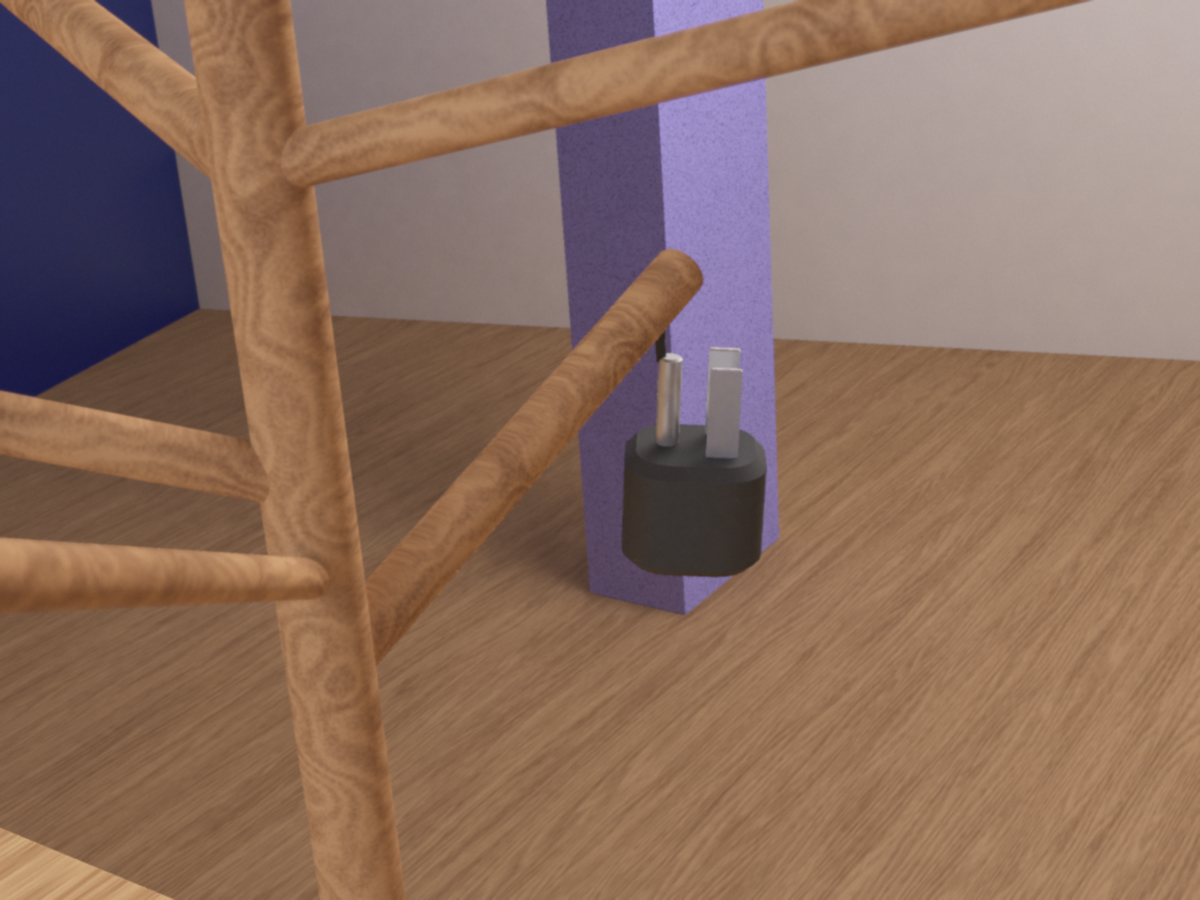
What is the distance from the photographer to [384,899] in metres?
0.293

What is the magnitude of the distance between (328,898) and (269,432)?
0.086 m

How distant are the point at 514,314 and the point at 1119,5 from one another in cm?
146.8

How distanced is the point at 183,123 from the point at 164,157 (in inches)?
156.44

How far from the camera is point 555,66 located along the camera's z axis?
229mm

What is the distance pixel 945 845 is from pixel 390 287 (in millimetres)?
2390

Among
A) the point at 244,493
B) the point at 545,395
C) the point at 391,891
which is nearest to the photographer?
the point at 244,493

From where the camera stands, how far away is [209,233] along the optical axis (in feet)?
13.618

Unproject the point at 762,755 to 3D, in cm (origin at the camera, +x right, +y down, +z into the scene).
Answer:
(20.6, 38.7, 217.5)

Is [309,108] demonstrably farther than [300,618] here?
Yes

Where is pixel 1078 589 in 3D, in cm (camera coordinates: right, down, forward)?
(70.9, 20.7, 254.1)

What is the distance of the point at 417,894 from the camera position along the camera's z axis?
1.951 meters

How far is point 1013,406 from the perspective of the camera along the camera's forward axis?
10.681ft

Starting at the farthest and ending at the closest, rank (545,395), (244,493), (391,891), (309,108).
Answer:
(309,108) > (545,395) > (391,891) > (244,493)

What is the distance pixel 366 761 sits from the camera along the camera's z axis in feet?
0.928

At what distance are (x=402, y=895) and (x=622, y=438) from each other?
86.47 inches

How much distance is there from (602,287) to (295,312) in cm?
217.4

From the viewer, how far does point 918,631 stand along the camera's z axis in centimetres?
245.3

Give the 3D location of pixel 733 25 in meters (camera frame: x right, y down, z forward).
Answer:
(0.017, -0.054, 0.218)

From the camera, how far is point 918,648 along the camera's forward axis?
7.896 feet

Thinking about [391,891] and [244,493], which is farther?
[391,891]

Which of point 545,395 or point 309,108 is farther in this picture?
point 309,108

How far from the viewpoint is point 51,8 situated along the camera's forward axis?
30.0 cm
